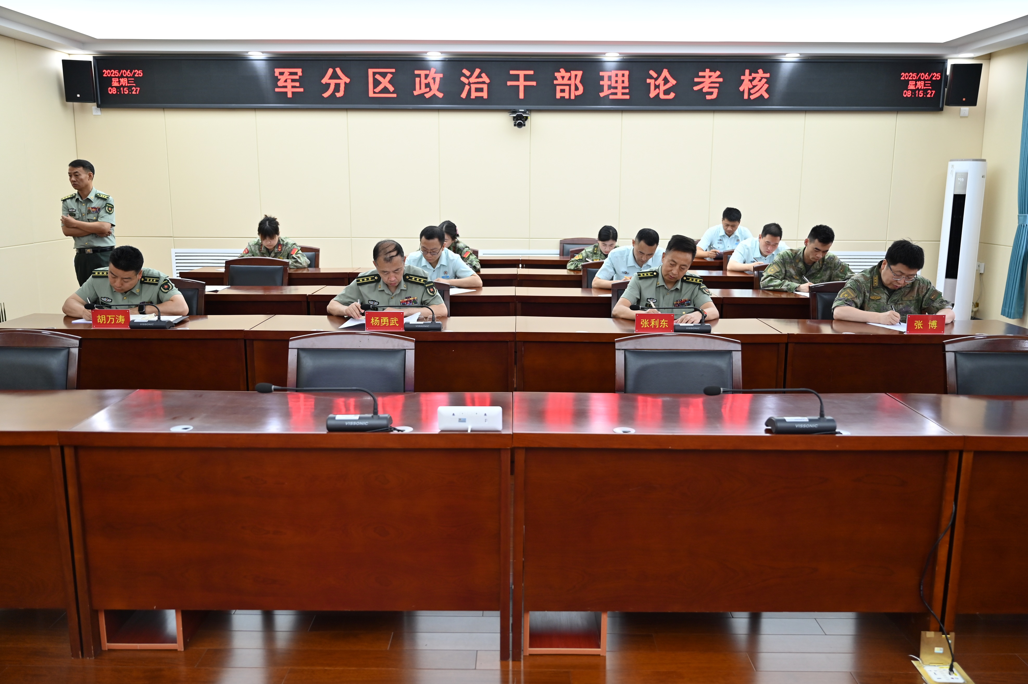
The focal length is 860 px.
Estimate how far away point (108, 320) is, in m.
4.437
